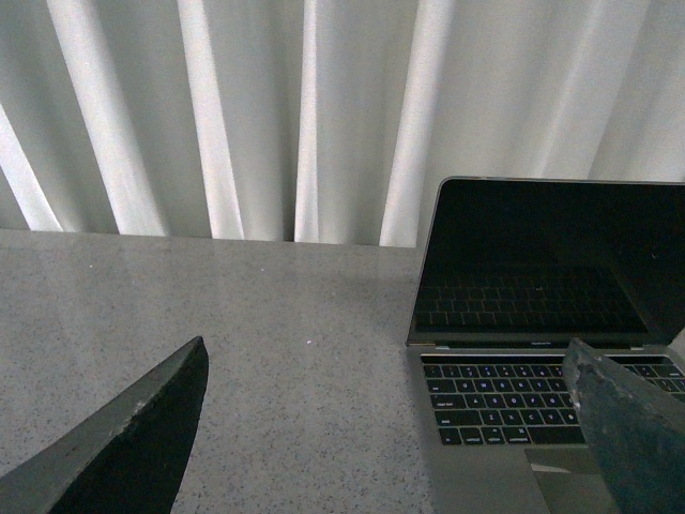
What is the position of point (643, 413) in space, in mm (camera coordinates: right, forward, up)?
(54, 76, -27)

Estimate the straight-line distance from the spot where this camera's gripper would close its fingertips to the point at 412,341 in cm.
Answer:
37.1

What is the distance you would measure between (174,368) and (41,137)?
2.163ft

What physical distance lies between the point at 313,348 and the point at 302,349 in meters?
0.01

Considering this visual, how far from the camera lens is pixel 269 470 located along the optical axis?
1.115 feet

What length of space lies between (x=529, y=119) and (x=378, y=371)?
1.288ft

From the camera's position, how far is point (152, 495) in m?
0.08

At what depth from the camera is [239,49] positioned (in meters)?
0.50

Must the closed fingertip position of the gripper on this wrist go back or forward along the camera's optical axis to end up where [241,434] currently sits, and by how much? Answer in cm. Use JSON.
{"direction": "forward", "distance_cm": 26.6}

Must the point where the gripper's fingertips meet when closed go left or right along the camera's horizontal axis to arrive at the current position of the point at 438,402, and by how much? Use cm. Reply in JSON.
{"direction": "right", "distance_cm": 8.2}

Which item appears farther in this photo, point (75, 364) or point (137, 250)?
point (137, 250)

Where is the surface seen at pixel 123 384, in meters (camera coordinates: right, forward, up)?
(-0.210, 0.409, -0.117)

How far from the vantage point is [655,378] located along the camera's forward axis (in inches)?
17.62

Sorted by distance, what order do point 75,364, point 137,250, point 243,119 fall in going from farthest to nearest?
point 137,250
point 243,119
point 75,364

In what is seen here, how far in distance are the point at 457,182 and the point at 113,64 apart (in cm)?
44.7

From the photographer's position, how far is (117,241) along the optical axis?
0.64 m

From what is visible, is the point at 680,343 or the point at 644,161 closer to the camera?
the point at 680,343

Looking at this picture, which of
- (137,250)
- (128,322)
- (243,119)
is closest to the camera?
(128,322)

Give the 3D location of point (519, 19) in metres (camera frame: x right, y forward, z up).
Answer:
(0.211, 0.503, 0.290)

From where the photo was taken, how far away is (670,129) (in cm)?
56.0

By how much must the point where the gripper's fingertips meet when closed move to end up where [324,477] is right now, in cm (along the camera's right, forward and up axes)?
(-2.3, 23.6, -14.8)

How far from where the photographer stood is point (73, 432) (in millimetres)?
68

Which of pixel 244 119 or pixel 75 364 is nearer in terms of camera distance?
pixel 75 364

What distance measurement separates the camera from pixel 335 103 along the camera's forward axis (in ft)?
1.75

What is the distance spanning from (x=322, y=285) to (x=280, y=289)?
0.180ft

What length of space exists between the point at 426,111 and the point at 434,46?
0.07m

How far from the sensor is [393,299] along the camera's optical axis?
1.790 ft
